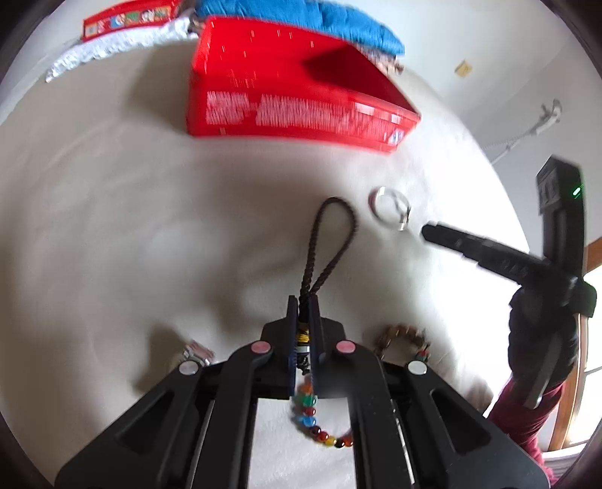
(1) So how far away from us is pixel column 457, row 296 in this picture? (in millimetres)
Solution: ~217 millimetres
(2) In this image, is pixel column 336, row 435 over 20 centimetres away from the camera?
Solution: Nope
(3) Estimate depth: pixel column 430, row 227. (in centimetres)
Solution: ~18 centimetres
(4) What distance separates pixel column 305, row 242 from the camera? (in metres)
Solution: ~0.17 metres
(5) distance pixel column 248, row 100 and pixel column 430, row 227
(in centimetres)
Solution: ~18 centimetres
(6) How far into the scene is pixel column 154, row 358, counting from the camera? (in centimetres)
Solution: ~11 centimetres
